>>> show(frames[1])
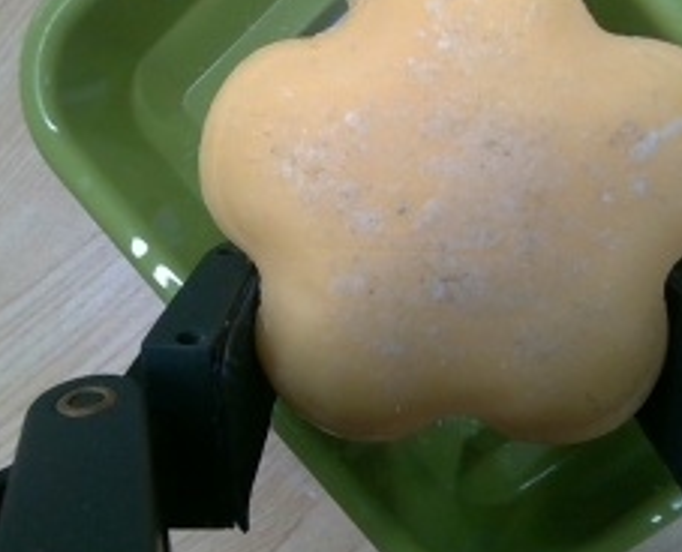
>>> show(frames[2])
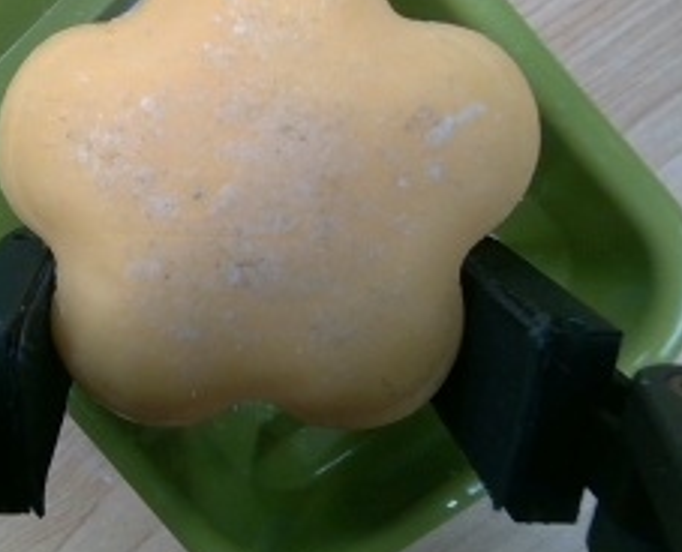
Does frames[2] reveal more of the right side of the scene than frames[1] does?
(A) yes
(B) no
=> A
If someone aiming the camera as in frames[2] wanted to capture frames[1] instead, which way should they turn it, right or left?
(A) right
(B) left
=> B
